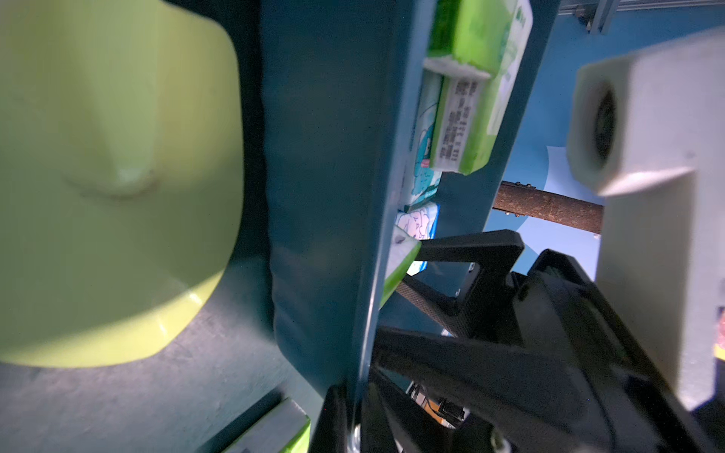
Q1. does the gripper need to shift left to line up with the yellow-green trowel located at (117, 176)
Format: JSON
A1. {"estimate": true}

